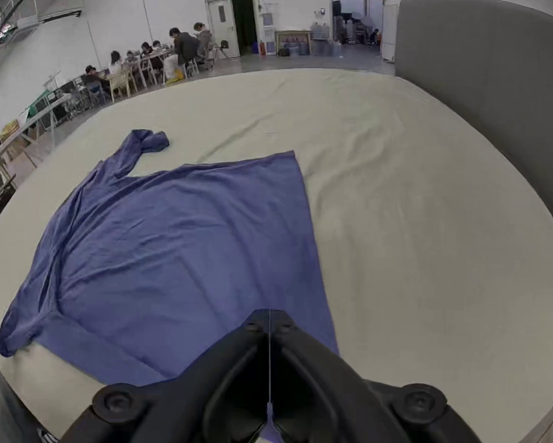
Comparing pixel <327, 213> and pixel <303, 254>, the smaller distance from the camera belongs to pixel <303, 254>.
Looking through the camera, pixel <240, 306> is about 21 cm away.
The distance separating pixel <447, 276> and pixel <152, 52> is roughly 581 cm.
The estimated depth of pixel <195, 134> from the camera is 49 cm.
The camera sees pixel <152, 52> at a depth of 338 cm.
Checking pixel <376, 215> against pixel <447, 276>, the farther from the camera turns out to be pixel <376, 215>.
